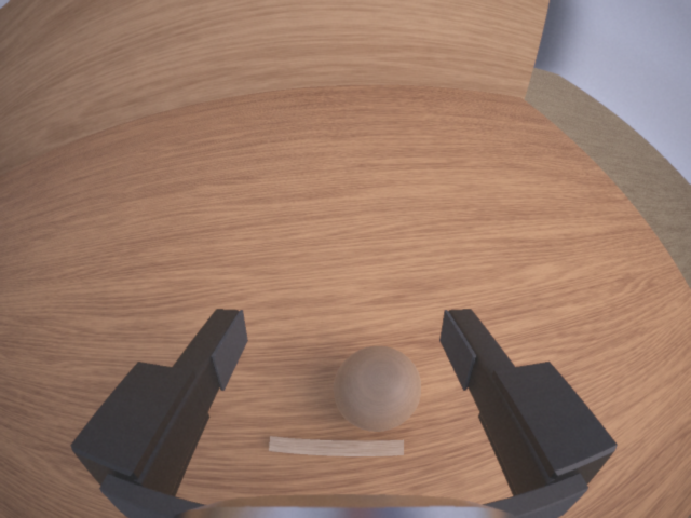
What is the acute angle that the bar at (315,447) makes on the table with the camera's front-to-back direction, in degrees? 89°
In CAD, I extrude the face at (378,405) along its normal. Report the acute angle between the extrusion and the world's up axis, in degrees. 35°
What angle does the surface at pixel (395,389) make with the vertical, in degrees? 68°
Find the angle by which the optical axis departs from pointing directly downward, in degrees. 39°
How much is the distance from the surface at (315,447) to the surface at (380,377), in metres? 0.07m
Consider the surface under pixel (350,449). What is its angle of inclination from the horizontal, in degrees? 0°
